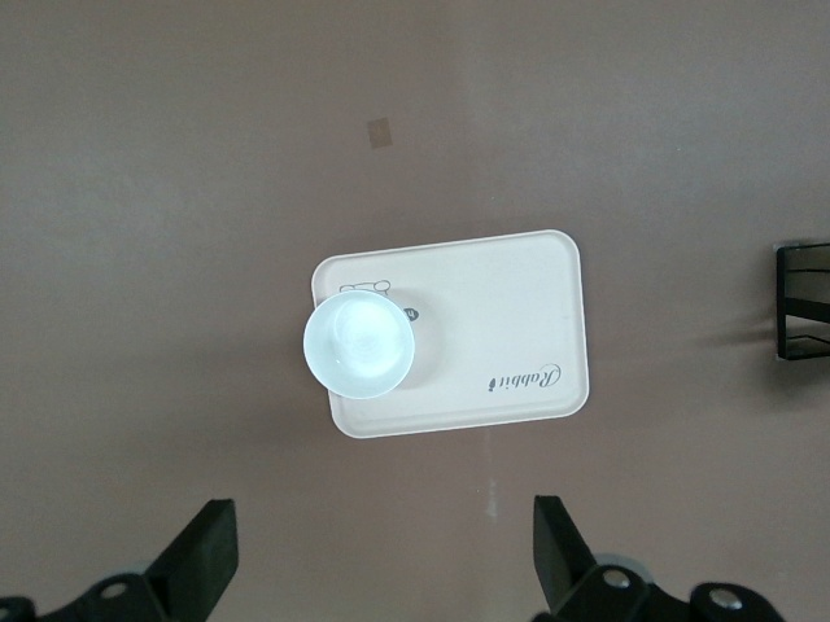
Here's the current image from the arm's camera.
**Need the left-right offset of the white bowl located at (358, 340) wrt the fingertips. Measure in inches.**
2.3 to the left

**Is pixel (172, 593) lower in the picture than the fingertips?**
yes

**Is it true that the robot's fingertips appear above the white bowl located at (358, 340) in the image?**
no

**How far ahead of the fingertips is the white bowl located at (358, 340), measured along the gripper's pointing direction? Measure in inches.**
16.3

